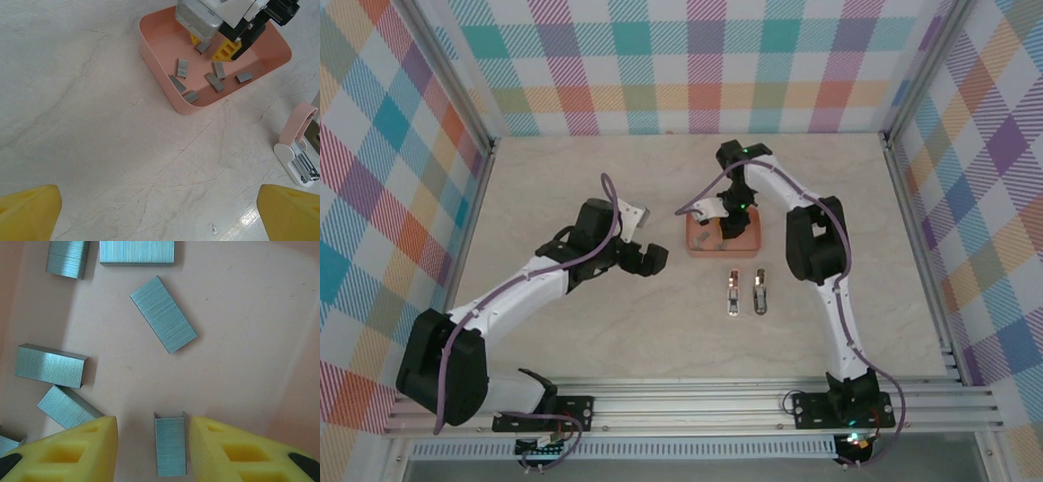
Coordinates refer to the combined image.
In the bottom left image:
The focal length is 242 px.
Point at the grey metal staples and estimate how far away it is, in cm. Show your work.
Location: (164, 313)
Endpoints: (143, 285), (183, 345)
Span in pixels = √((183 − 143)² + (345 − 285)²) = 72 px
Physical span ≈ 2.6 cm
Distance = focal length × physical span ÷ span in pixels = 242 × 2.6 ÷ 72 = 8.7 cm
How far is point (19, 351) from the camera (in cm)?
9.3
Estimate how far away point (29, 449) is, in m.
0.07
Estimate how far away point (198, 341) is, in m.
0.10
